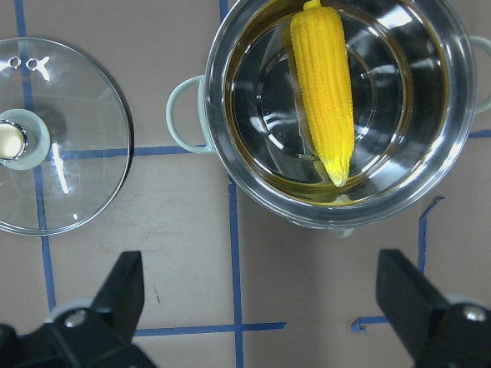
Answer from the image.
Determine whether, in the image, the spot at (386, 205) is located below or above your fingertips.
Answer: above
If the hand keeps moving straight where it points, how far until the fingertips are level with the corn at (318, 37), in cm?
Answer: roughly 24.1 cm
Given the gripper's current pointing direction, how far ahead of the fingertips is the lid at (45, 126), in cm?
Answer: roughly 28.5 cm
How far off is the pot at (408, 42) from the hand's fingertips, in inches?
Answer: roughly 12.3 in
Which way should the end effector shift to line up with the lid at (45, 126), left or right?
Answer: left
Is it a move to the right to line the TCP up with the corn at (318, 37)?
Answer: yes
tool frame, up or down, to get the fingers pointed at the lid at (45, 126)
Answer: up
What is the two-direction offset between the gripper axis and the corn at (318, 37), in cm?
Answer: right 6.6 cm, up 11.6 cm
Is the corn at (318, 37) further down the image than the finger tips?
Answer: no
